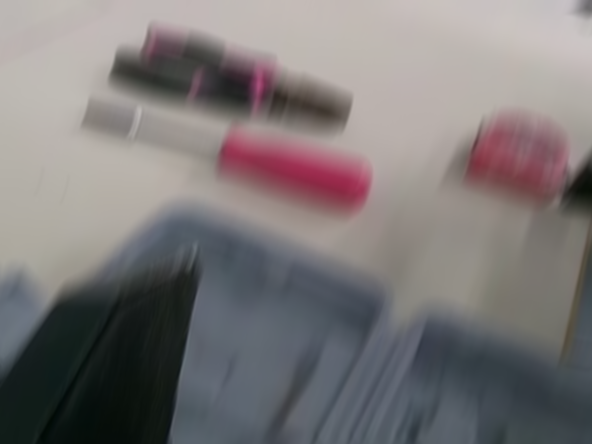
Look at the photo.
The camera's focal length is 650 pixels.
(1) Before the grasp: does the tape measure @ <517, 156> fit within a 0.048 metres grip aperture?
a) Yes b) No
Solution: b) No
